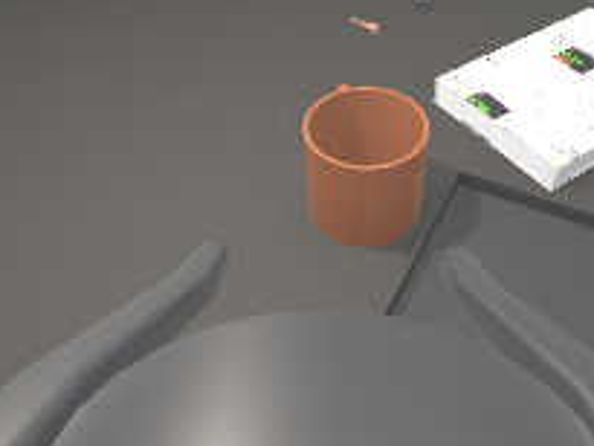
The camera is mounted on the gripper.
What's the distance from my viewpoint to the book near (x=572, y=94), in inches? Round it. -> about 20 in
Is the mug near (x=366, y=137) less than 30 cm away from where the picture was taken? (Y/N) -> N
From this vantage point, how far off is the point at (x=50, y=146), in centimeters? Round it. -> about 56 cm
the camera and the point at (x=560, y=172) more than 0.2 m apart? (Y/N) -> Y
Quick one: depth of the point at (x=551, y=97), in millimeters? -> about 518 mm
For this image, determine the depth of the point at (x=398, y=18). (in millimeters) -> about 670 mm
